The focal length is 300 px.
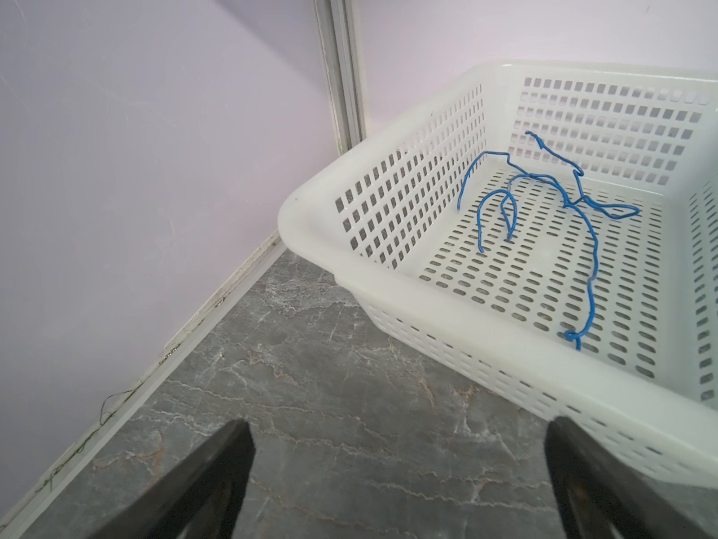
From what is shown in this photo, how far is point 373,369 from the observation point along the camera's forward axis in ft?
0.701

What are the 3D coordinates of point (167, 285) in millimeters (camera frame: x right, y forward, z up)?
(-169, 294, -13)

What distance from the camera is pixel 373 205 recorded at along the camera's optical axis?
0.228 meters

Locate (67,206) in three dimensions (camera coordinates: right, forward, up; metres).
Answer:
(-0.186, 0.220, 0.038)

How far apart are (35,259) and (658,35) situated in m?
0.537

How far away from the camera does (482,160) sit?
349 mm

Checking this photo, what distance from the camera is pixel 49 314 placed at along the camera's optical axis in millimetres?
226

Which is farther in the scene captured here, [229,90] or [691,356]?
[229,90]

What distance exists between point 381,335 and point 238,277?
0.662 ft

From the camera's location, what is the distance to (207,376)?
0.233 meters

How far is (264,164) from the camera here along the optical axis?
1.177ft

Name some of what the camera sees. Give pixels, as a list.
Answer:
- blue cable (594,252)

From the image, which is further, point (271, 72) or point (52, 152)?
point (271, 72)

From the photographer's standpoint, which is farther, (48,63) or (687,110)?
(687,110)

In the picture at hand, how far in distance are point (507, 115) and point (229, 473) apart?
1.277ft

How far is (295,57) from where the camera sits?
0.362 metres

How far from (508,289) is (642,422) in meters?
0.163

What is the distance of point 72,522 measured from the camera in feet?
0.609
